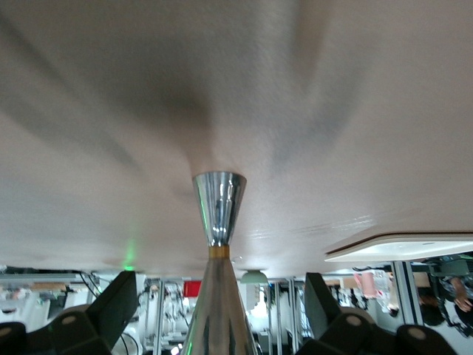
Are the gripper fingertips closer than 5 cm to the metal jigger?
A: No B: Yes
B
